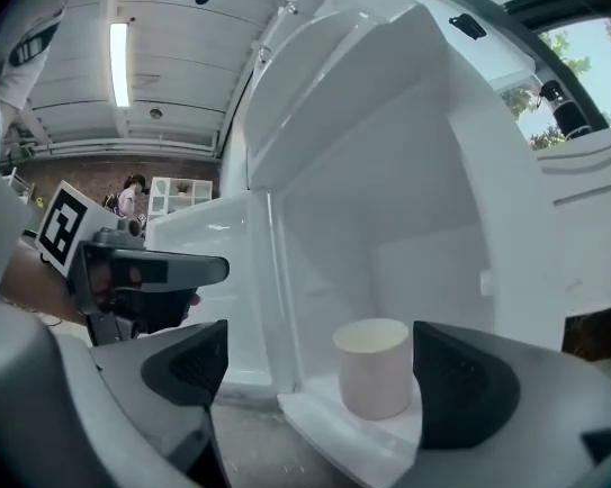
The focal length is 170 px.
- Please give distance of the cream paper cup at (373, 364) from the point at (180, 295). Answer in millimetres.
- 195 millimetres
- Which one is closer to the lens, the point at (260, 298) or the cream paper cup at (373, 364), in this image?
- The cream paper cup at (373, 364)
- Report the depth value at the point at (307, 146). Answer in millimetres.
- 174 millimetres
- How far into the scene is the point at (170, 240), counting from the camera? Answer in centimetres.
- 32.3 centimetres
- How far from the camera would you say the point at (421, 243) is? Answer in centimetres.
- 23.3 centimetres
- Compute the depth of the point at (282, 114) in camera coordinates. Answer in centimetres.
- 15.4 centimetres
